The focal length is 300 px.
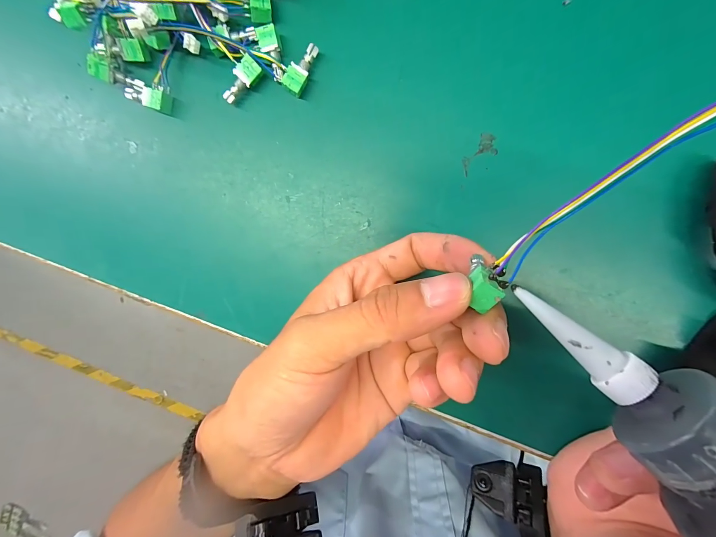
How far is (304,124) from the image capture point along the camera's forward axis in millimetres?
187

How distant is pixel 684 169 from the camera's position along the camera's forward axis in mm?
163

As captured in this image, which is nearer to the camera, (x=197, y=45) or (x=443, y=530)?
(x=197, y=45)

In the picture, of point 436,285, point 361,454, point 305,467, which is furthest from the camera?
point 361,454

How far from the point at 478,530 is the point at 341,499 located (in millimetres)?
107

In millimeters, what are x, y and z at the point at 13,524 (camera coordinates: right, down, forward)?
(-1335, 993, 1171)

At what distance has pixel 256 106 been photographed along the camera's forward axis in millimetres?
190

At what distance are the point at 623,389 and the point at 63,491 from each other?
7.122ft

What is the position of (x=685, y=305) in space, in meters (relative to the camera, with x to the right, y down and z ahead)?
(0.179, 0.020, 0.165)

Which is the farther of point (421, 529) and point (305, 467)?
point (421, 529)

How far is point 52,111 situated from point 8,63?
6.8 centimetres

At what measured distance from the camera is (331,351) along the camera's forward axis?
4.46 inches

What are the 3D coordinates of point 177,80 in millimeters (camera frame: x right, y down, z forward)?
(-116, -120, 194)

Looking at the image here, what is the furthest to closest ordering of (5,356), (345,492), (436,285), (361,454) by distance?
(5,356), (361,454), (345,492), (436,285)

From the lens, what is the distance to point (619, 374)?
85mm

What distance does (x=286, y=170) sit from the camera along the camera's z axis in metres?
0.19

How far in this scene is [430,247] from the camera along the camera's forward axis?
0.495 feet

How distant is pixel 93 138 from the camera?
1.780 feet

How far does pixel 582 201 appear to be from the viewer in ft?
0.29

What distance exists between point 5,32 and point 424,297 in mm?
693

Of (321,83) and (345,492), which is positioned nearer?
(321,83)

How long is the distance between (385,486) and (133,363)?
153.1cm

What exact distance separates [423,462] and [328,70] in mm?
304
